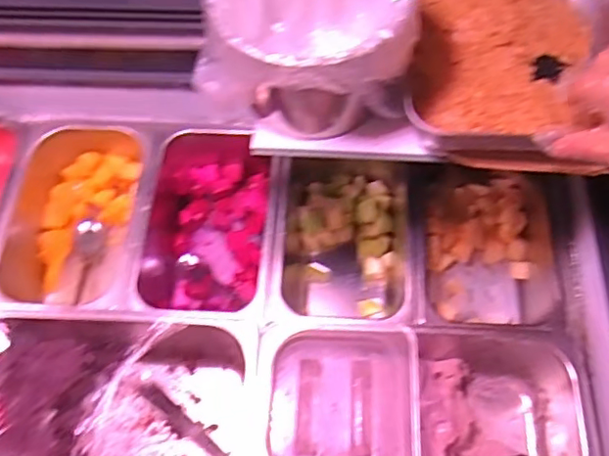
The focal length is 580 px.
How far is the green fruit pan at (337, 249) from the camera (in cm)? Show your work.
Edge pixels: (346, 160), (346, 318)
Real size ~ 19.6 cm
Size in the image = 318 - 160 = 158 px
Distance = focal length * real size / size in the image = 580 * 19.6 / 158 = 71.9 cm
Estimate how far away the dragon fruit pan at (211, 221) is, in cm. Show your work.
Edge pixels: (218, 133), (195, 311)
Real size ~ 22.7 cm
Size in the image = sqrt((218 - 195)**2 + (311 - 133)**2) = 179 px
Distance = focal length * real size / size in the image = 580 * 22.7 / 179 = 73.6 cm
